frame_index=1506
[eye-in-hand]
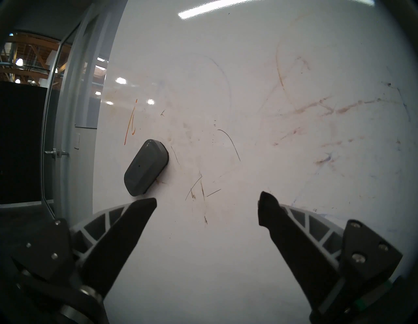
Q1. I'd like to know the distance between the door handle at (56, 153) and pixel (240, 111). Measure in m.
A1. 1.813 metres

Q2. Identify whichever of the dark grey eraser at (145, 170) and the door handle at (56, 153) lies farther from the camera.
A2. the door handle

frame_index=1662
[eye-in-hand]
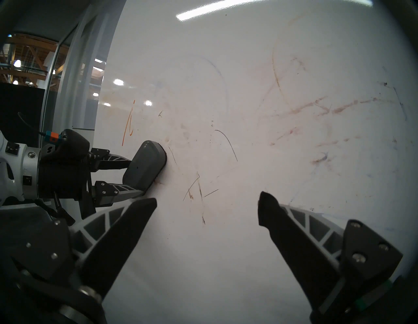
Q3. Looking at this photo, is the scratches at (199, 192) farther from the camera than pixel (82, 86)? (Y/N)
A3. N

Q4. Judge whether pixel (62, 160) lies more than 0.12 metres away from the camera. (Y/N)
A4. Y

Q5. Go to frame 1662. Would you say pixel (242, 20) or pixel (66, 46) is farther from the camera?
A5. pixel (66, 46)

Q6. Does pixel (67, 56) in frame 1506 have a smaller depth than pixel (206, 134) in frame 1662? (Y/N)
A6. N

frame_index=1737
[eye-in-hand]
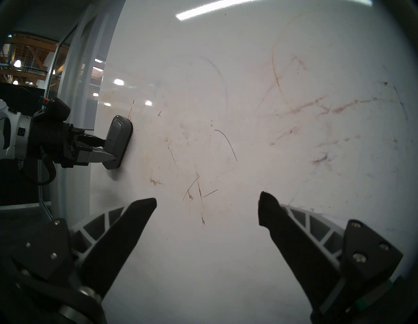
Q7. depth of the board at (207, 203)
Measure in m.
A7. 0.246 metres

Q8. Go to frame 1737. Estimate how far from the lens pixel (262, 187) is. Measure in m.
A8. 0.205 metres

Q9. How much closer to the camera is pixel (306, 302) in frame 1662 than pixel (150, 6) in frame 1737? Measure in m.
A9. 0.158 metres

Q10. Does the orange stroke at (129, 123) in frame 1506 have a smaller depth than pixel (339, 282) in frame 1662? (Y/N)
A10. N

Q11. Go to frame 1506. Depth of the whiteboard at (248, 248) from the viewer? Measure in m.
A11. 0.214 metres

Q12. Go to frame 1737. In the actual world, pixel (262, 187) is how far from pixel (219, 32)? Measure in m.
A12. 0.253 metres

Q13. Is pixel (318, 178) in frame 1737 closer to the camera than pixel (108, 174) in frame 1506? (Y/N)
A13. Y

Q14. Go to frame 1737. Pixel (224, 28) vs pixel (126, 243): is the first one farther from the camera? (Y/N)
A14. Y

